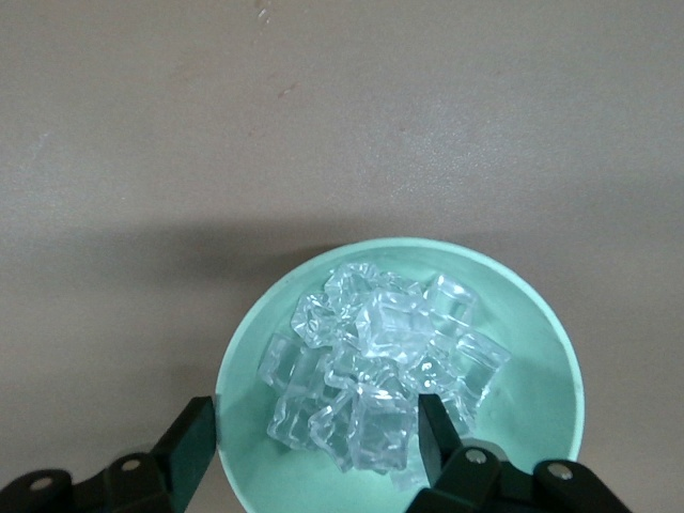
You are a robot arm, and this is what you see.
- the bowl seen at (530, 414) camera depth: 169 millimetres
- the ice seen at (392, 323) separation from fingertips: 46 millimetres
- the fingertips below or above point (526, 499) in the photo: above
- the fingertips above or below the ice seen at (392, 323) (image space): below
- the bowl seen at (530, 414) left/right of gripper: right
